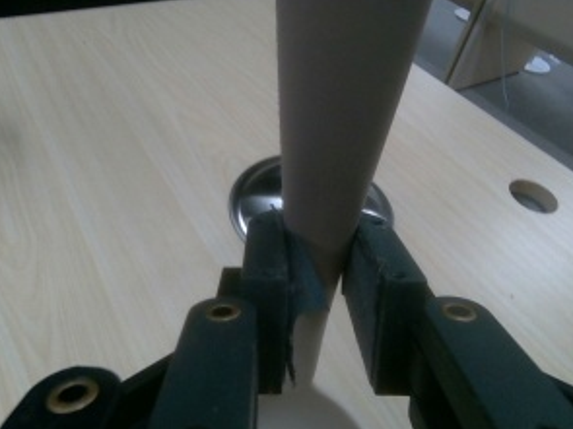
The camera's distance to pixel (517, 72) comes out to 213 cm.
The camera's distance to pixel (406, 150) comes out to 46 cm.
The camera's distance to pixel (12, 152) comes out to 38 cm.
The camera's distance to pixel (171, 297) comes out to 30 cm.
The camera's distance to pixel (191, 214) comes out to 36 cm.
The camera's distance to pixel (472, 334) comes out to 7 cm.
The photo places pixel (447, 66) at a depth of 186 cm.
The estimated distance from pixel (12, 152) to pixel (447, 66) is 186 cm.
